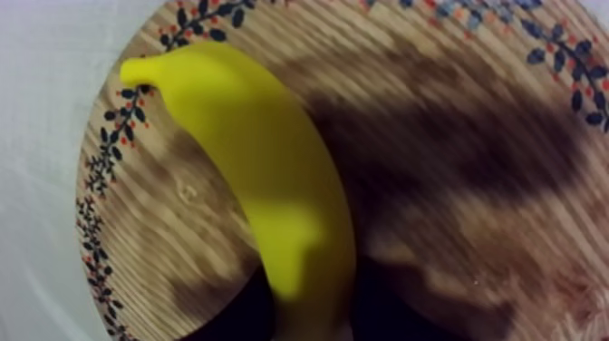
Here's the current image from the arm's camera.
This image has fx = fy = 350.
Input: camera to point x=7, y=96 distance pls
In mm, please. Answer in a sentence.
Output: Seen from the camera, point x=7, y=96 lies at a depth of 211 millimetres.
